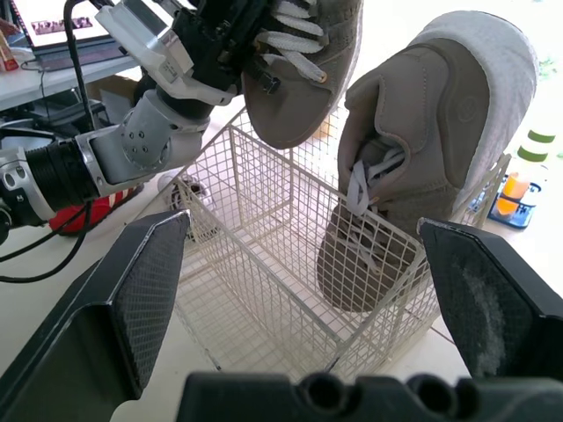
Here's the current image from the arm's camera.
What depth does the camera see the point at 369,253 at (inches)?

11.3

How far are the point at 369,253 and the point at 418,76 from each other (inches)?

5.8

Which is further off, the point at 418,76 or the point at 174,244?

point at 418,76

